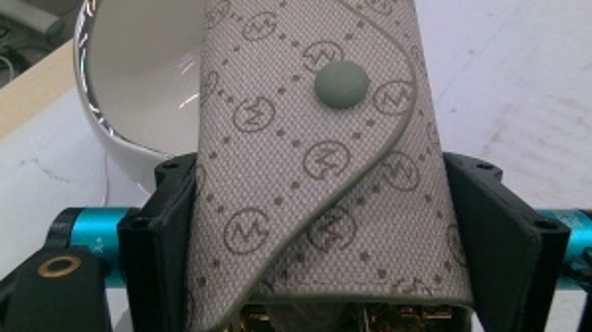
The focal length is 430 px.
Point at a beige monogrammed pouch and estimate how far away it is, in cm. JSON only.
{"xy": [323, 226], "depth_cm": 7.0}
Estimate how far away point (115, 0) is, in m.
0.168
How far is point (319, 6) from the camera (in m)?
0.088
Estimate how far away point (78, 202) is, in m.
0.240
